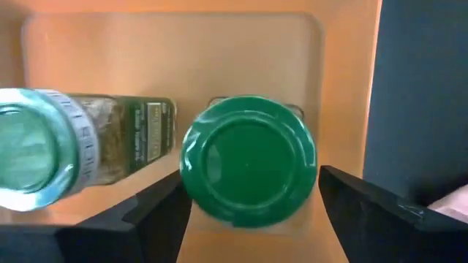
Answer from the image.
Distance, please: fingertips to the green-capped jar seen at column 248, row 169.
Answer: 0.037 meters.
